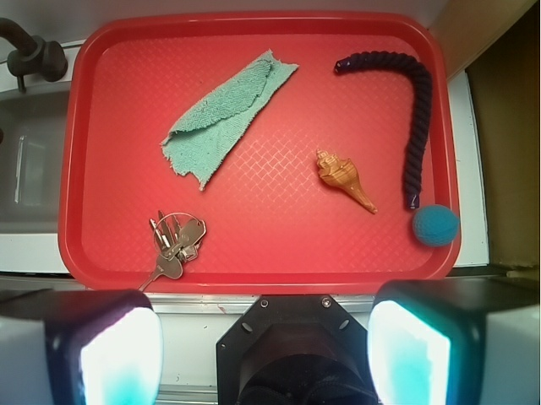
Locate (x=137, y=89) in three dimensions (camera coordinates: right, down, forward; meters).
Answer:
(-0.135, -0.133, 0.307)

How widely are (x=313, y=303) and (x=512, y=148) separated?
0.840ft

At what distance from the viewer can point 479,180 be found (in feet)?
0.972

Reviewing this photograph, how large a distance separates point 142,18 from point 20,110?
18.3cm

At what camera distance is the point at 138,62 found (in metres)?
0.310

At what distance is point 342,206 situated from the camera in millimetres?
290

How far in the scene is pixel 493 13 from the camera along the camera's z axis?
211 mm

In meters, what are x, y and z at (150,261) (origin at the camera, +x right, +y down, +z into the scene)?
(-0.111, 0.058, 0.288)

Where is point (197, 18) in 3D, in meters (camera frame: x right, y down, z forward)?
(-0.067, -0.212, 0.301)

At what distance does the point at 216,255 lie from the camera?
0.288 metres

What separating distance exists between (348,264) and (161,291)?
0.193m

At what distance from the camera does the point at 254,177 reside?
29.5 centimetres

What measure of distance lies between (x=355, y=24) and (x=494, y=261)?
311 mm

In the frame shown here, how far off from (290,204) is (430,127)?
0.580 feet

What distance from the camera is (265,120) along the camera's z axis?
30.1cm

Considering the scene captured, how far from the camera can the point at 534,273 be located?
0.251m

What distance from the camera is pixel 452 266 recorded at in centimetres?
26.6

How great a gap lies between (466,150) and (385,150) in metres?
0.099
